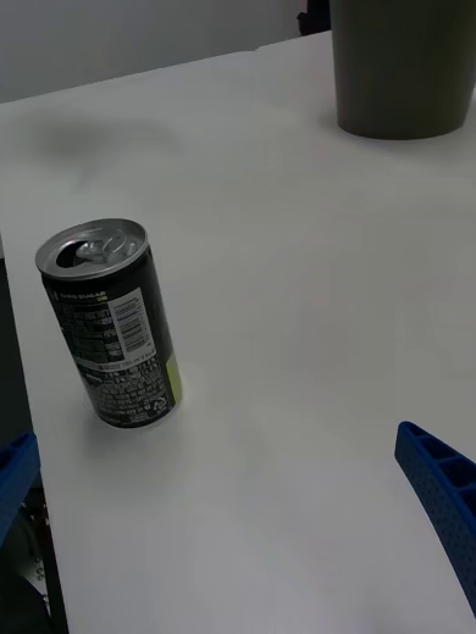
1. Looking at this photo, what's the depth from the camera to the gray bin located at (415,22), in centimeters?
around 47.7 centimeters
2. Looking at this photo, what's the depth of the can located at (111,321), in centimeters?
around 21.2 centimeters
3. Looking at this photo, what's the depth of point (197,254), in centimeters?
around 39.8 centimeters
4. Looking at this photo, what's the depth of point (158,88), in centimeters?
around 86.9 centimeters
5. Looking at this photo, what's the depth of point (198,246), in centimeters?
around 40.7 centimeters
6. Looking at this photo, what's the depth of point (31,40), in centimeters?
around 155.0 centimeters
